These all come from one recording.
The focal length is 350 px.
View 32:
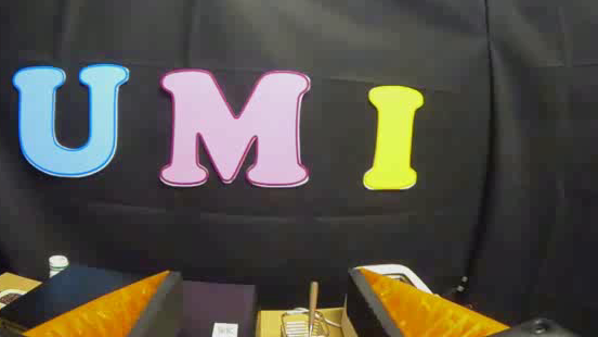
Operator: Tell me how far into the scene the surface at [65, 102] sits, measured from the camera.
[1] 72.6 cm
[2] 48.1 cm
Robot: [1]
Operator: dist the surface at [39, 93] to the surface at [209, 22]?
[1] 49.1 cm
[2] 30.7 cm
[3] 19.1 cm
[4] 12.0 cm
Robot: [1]
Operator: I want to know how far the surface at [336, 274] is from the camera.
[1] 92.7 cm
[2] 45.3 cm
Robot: [1]
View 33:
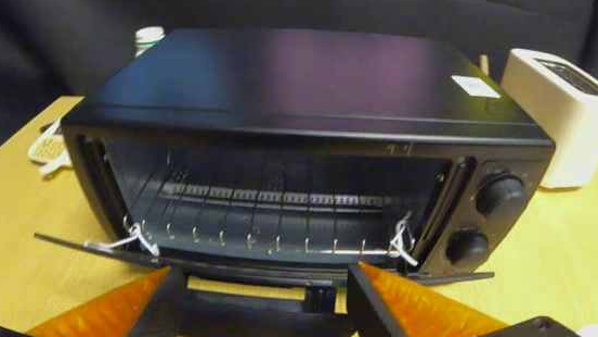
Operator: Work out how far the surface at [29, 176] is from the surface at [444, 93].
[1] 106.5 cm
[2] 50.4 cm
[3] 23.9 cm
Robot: [2]
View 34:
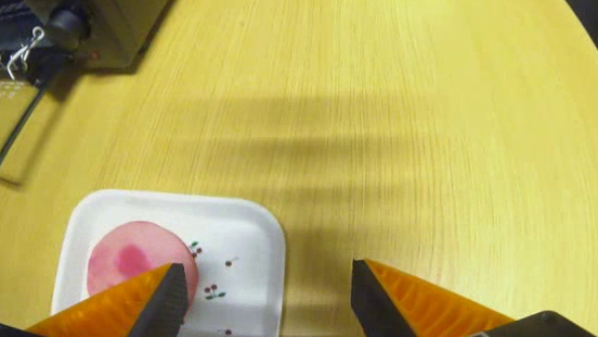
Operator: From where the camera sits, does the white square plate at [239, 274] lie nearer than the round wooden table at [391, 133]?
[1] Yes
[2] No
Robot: [1]
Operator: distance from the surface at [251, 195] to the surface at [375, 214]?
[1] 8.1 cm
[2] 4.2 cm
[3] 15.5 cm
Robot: [1]
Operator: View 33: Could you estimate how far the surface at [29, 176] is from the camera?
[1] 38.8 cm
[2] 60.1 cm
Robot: [1]
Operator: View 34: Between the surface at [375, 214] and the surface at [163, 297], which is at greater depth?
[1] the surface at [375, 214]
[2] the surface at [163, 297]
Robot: [1]
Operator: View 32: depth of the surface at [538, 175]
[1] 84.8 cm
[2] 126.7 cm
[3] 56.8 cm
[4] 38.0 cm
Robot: [1]
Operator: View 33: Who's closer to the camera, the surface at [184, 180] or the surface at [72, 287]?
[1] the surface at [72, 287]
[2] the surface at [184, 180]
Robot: [1]
